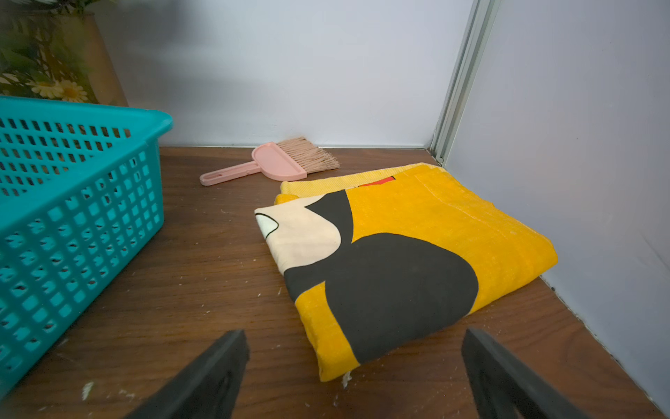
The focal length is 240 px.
side shift to align with the basket at (82, 195)	0.173m left
the basket at (82, 195) forward distance from tips along the gripper's axis	0.081m
the basket at (82, 195) vertical offset from gripper line, tool frame	0.026m up
